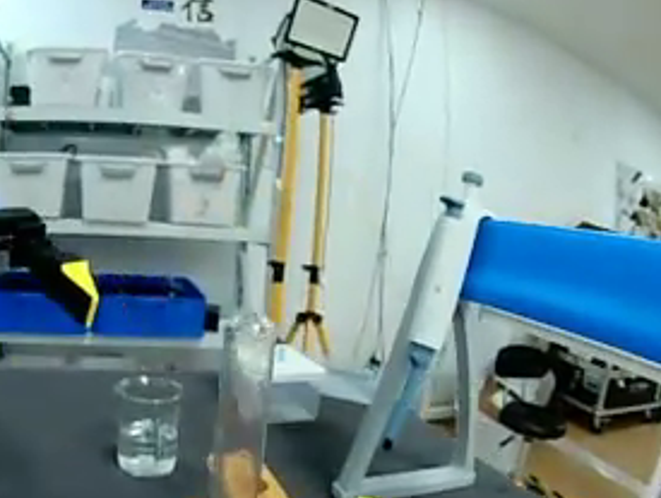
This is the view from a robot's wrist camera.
How far is the point at (x=364, y=325) from me, looking through this camera? Answer in metres. Roughly is fine. Tell me briefly.
Roughly 2.8m from the viewpoint.
For the log: distance between the point at (x=556, y=102) and the point at (x=580, y=220)? Answer in metres. Roughly is fine. Tell me briefly.
Roughly 0.9m.
What is the depth value of the point at (x=207, y=25)? Answer in metres. Roughly is fine. Answer in a sentence.
The depth is 2.3m.
Looking at this photo, what's the depth of the point at (x=380, y=239)? Answer in metres. Roughly is fine. Tell me briefly.
Depth: 2.8m.
how much further back is the point at (x=580, y=220) compared to the point at (x=243, y=58)
Answer in metres. Roughly is fine. Answer in a sentence.
I'd say 1.2m.
what is distance of the point at (x=556, y=102) to the camera
Answer in metres. Roughly is fine. Answer in a sentence.
That's 3.5m.
Estimate the camera's range to the point at (x=66, y=224). Answer in metres. Roughly is fine. Tell me briefly.
1.6m or so.
